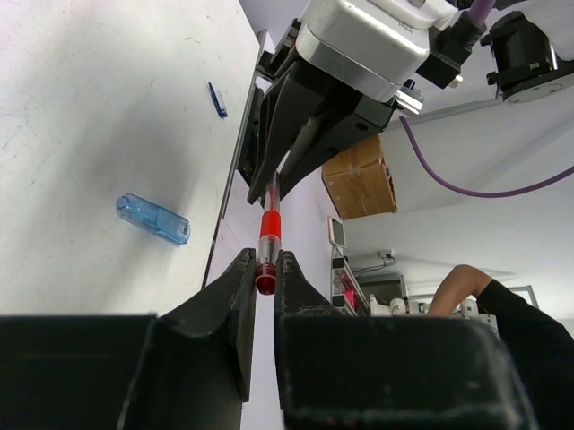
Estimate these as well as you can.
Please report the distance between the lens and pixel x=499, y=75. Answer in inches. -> ~16.0 inches.
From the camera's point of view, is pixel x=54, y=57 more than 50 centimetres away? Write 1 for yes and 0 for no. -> 0
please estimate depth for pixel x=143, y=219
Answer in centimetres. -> ~30.5 centimetres.
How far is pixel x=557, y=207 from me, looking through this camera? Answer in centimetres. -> ~215.5 centimetres.
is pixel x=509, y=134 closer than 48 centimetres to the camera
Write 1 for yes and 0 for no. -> 0
